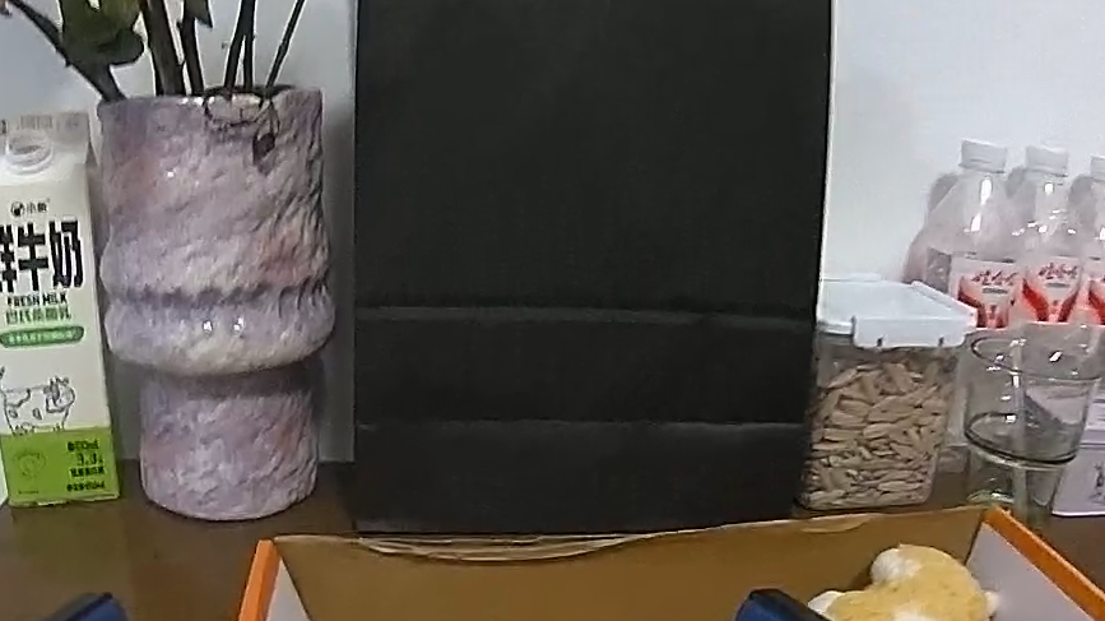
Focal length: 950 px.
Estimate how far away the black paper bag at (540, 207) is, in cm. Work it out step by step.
True size ≈ 25.0 cm
Opposite edges: (355, 206), (822, 211)
Size in pixels = √((822 − 355)² + (211 − 206)²) = 467 px
Depth = focal length × true size ÷ size in pixels = 950 × 25.0 ÷ 467 = 50.9 cm
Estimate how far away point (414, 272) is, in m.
0.500
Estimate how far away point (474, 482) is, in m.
0.529
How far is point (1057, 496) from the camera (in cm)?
51.6
